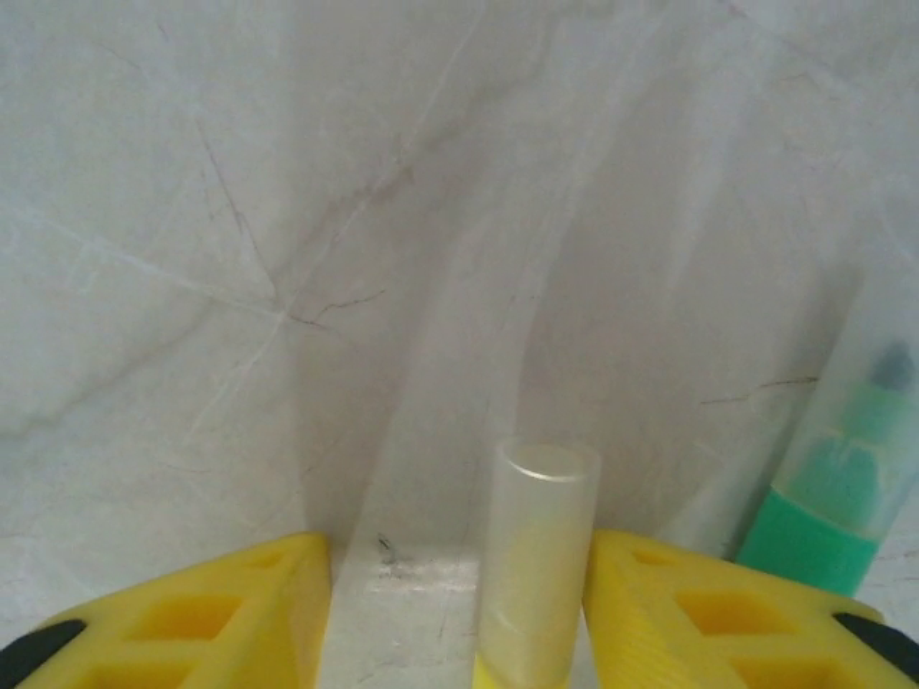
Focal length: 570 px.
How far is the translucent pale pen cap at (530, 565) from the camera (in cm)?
9.0
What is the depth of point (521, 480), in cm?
8.4
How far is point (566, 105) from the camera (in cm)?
7.7
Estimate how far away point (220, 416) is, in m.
0.088
